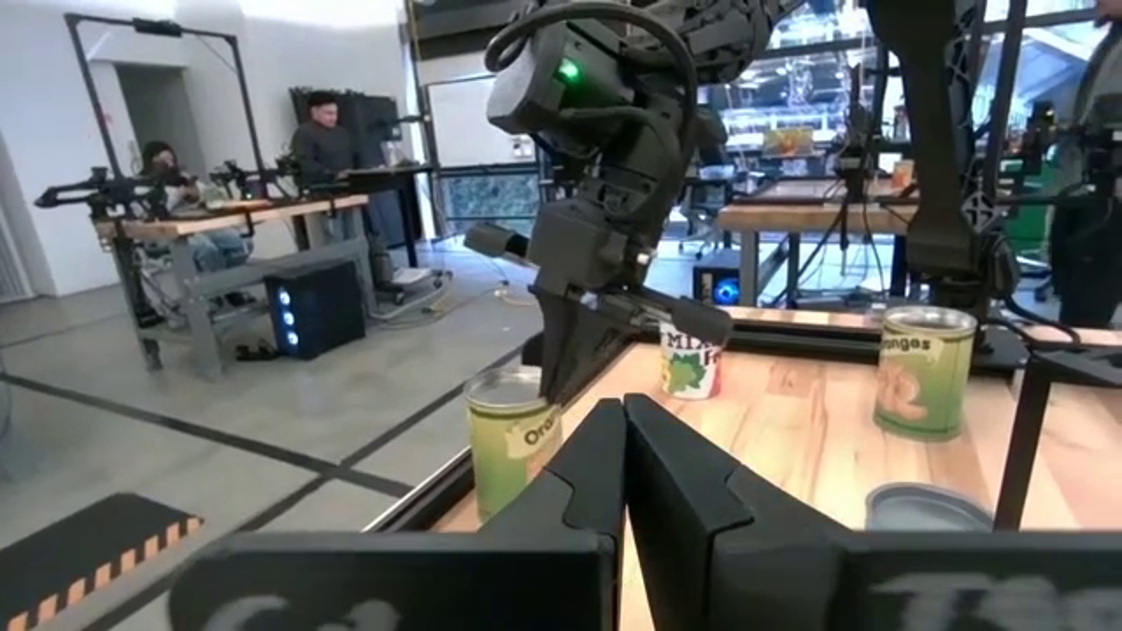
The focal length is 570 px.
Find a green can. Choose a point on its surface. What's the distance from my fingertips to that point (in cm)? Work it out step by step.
Where the fingertips would meet: pixel (619, 420), depth ≈ 11.0 cm
Green can: pixel (930, 332), depth ≈ 45.4 cm
Forward = object depth − fingertip depth = 45.4 − 11.0 = 34.4 cm
Right of the fingertips ≈ 28.3 cm
Down from the fingertips ≈ -1.0 cm
Straight-line distance = √(forward² + right² + down²) = √(34.4² + 28.3² + (-1.0)²) = 44.6 cm
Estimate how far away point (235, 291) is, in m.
3.575
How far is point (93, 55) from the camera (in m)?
4.245
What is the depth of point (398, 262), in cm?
493.4
